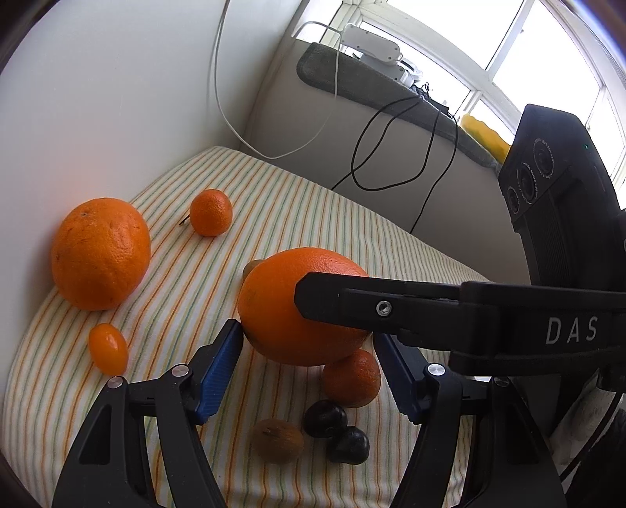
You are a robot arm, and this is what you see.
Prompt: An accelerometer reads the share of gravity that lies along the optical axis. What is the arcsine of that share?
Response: roughly 40°

